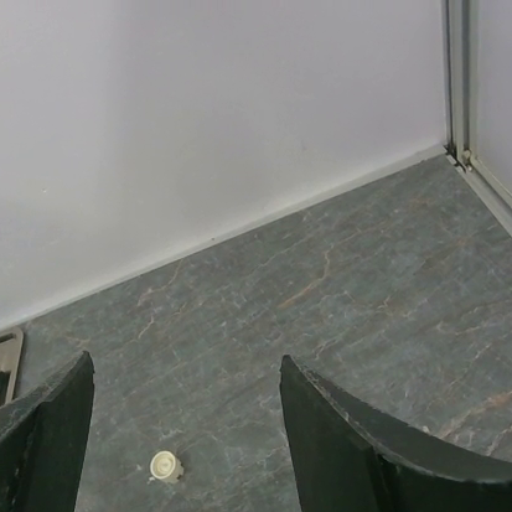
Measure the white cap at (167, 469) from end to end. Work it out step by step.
Physical size ≈ 3.9 cm
Edge pixels: (154, 456), (178, 480)
Size in pixels = √((178 − 154)² + (480 − 456)²) = 34 px
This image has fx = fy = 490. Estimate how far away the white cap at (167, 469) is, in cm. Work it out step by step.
Depth = focal length × physical size ÷ size in pixels = 490 × 3.9 ÷ 34 = 56.2 cm
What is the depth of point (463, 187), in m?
0.647
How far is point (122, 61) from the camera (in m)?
0.593
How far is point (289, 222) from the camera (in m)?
0.744
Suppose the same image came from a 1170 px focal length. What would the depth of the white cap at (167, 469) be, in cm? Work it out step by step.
Depth = focal length × physical size ÷ size in pixels = 1170 × 3.9 ÷ 34 = 134.2 cm
